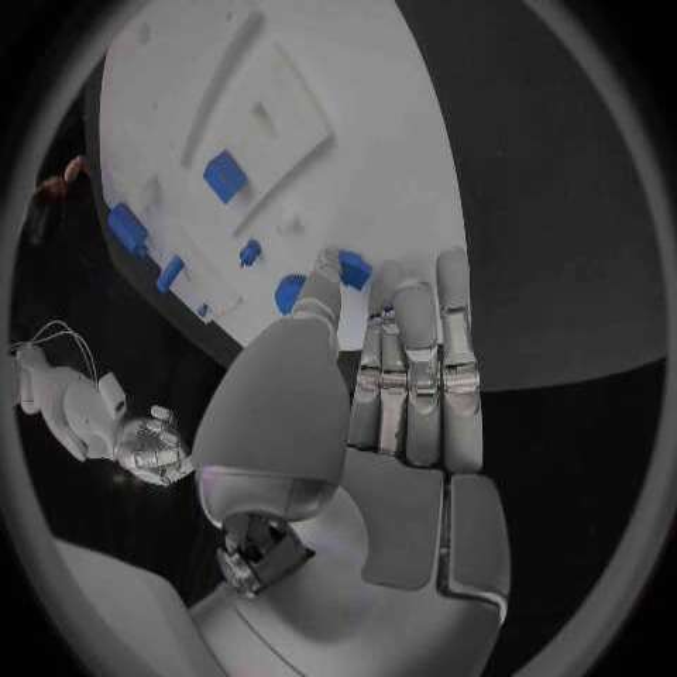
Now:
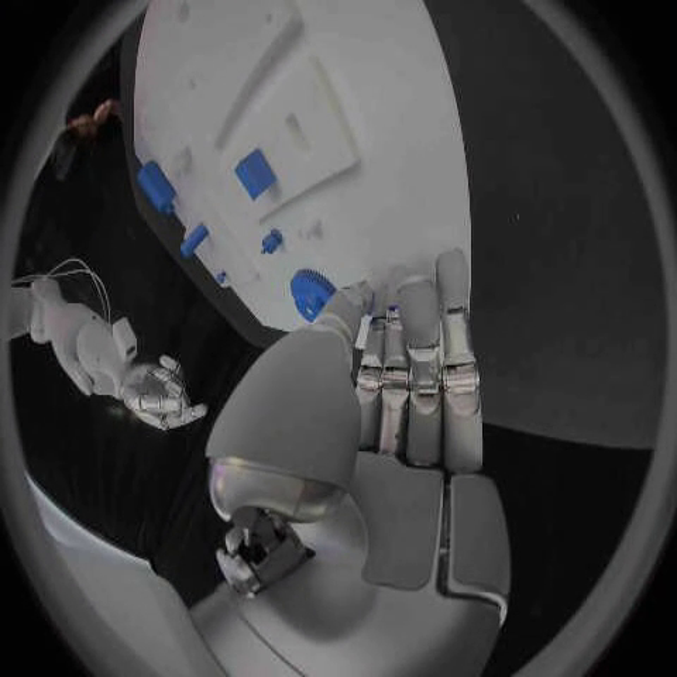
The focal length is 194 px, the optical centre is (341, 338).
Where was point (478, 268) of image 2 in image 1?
[468, 222]
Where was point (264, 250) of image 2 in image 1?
[243, 263]
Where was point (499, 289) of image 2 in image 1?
[493, 238]
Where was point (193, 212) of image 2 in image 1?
[167, 246]
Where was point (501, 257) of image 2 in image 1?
[489, 202]
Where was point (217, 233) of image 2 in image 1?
[193, 262]
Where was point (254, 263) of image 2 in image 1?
[235, 284]
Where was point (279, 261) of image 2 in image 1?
[261, 274]
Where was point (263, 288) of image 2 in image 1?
[247, 312]
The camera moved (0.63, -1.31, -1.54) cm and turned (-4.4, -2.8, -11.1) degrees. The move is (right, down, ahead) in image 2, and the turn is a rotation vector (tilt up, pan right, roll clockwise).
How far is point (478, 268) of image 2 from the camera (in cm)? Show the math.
Match in image 1: (468, 222)
Lens distortion: too large to triangulate
Depth by eye: about 10.9 cm
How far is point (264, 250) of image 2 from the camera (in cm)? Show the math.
Match in image 1: (243, 263)
Lens distortion: too large to triangulate
Depth by eye: about 15.9 cm
